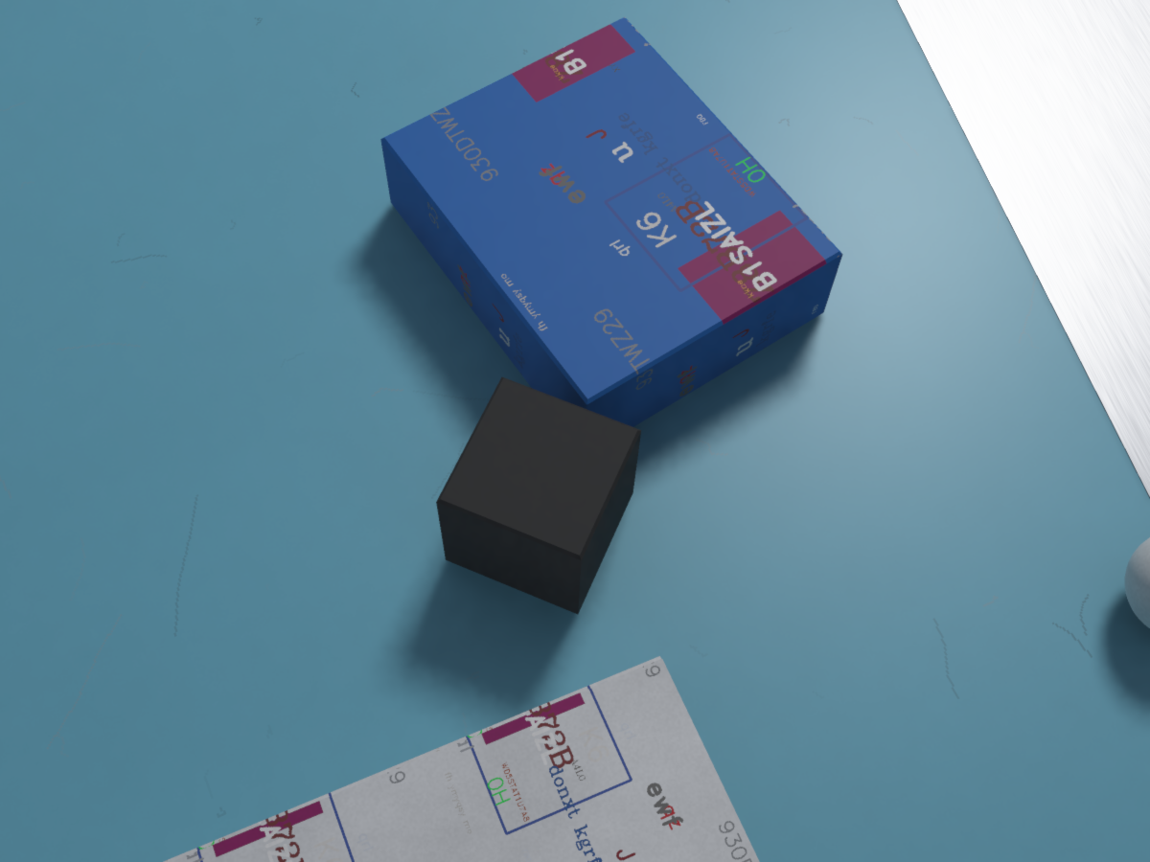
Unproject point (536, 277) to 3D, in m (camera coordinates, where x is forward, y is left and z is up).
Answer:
(0.338, 0.009, 0.037)

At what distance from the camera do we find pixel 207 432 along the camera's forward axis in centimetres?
34.8

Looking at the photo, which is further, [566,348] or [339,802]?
[566,348]

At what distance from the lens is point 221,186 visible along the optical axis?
1.257 feet

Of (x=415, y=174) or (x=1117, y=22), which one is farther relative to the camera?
(x=1117, y=22)

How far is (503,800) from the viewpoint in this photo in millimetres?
297

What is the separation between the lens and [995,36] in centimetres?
41.3

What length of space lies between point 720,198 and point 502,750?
5.69 inches

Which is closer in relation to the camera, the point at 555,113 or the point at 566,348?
the point at 566,348

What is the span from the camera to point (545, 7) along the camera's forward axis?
1.364 ft

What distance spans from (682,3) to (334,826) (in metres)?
0.257

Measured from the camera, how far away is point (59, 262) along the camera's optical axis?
370mm

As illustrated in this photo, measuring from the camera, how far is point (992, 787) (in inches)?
12.24

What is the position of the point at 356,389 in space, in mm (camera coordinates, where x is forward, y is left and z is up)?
(354, 55, 11)

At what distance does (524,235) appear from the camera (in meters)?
0.343

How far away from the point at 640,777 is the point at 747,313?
0.112 m

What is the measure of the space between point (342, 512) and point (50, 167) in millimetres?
135
